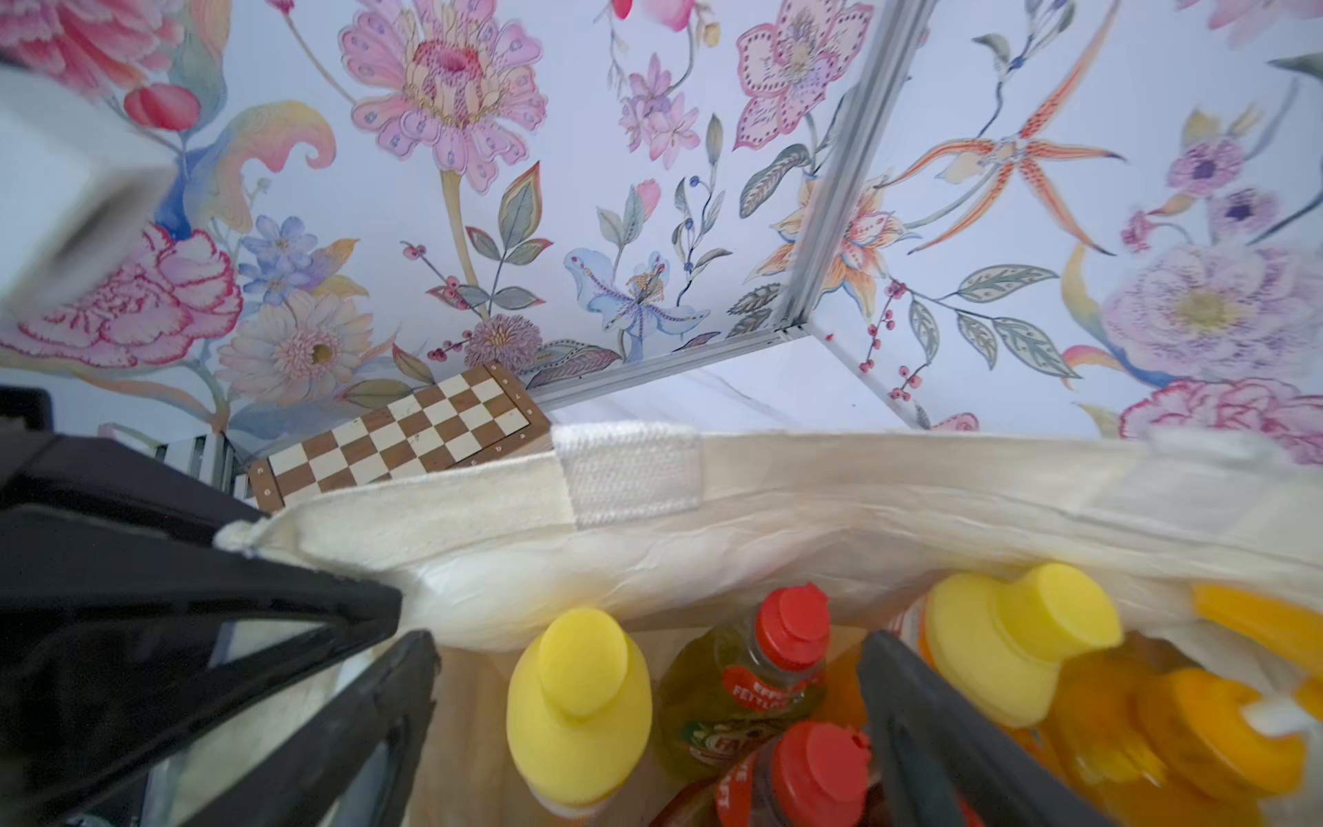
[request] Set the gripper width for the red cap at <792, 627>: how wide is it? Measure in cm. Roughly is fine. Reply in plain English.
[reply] Edge to edge, the red cap at <792, 627> spans 3 cm.
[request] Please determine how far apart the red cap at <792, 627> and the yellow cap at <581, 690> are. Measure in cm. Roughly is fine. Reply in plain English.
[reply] The vector from the red cap at <792, 627> to the yellow cap at <581, 690> has a length of 10 cm.
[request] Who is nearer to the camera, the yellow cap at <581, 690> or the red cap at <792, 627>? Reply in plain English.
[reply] Out of the yellow cap at <581, 690> and the red cap at <792, 627>, closest to the camera is the yellow cap.
